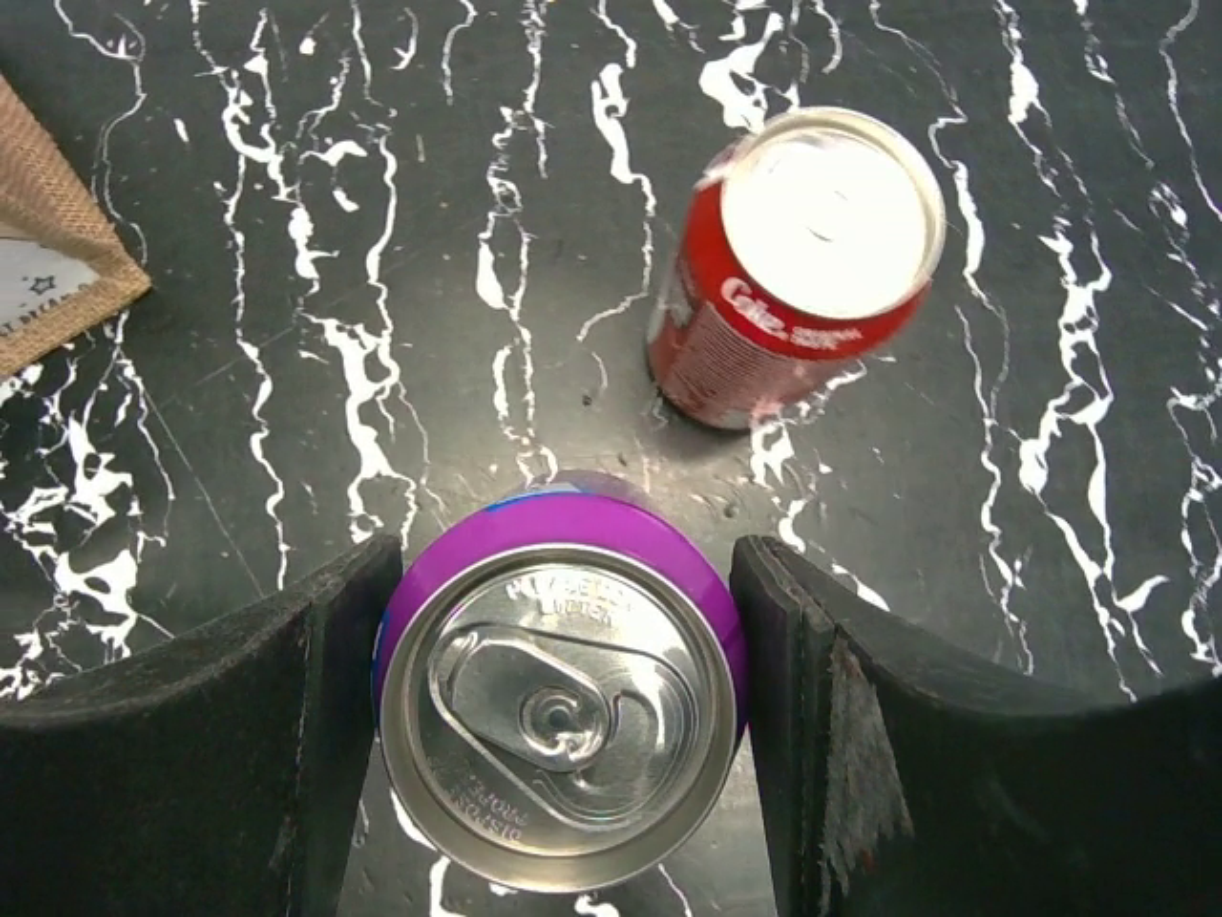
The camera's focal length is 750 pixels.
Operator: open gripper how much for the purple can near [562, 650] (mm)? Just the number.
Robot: 59
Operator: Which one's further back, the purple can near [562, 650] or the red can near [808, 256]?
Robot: red can
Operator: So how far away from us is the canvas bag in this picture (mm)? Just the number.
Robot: 257
